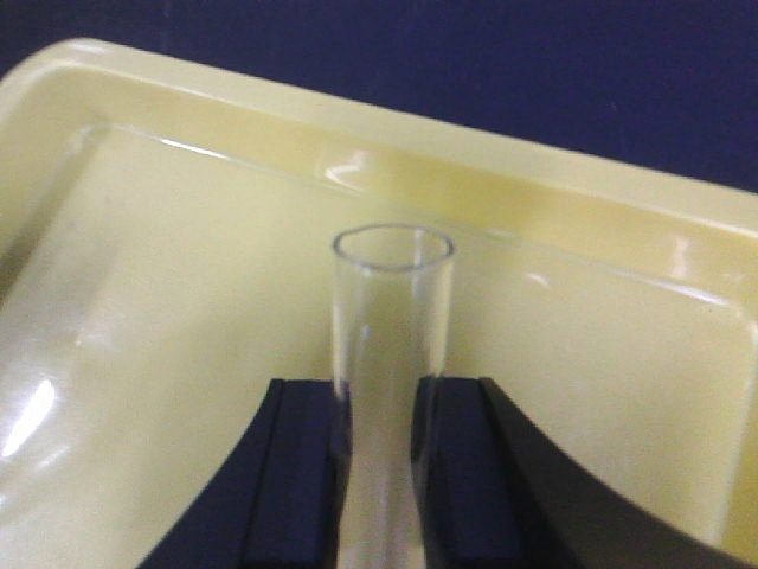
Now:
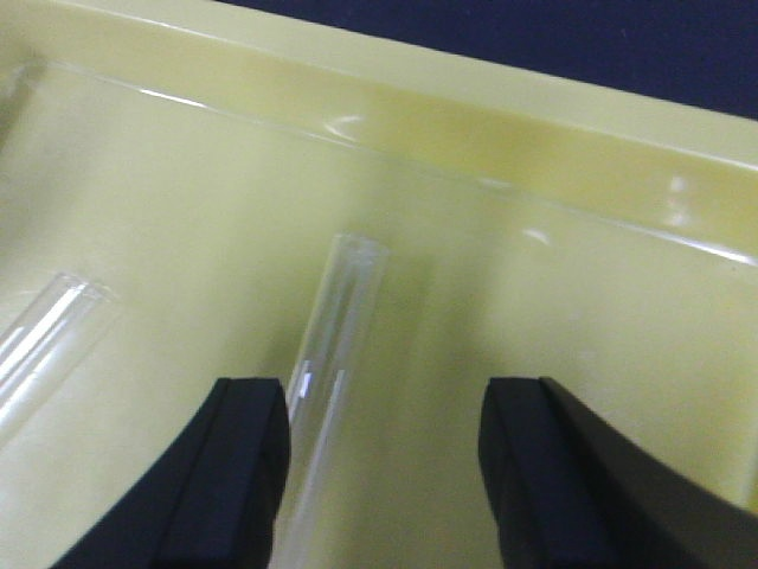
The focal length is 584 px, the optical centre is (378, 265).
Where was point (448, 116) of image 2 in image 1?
[456, 176]
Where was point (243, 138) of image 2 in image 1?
[279, 190]
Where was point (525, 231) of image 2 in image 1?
[527, 275]
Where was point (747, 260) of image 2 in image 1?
[721, 302]
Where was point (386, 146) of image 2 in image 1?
[404, 199]
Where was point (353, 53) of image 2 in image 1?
[376, 123]
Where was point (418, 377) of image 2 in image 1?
hidden
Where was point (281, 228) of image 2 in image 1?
[311, 269]
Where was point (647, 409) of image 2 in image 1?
[631, 432]
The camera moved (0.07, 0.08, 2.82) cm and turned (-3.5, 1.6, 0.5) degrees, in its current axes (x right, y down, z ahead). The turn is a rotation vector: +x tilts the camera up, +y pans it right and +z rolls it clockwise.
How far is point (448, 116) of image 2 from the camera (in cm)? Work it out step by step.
In image 1: (456, 176)
Lens distortion: small
Without the rotation = (456, 176) rotated by (3.5, -1.6, -0.5) degrees = (439, 139)
Disparity in y = 139 - 116 = 23 px
Pixels from centre = 139 - 265 = -126 px
Depth = (focal length · move down - pixels from centre · move ahead) / disparity = (584 · 0.08 - (-126) · 2.82) / 23 = (46.72 - (-355.32)) / 23 = 402.04 / 23 = 17.5 cm
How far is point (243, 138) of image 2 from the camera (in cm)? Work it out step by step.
In image 1: (279, 190)
Lens distortion: small
Without the rotation = (279, 190) rotated by (3.5, -1.6, -0.5) degrees = (260, 154)
Disparity in x = 260 - 243 = 17 px
Pixels from centre = 260 - 378 = -118 px
Depth = (focal length · move right - pixels from centre · move ahead) / disparity = (584 · 0.07 - (-118) · 2.82) / 17 = (40.88 - (-332.76)) / 17 = 373.64 / 17 = 22.0 cm
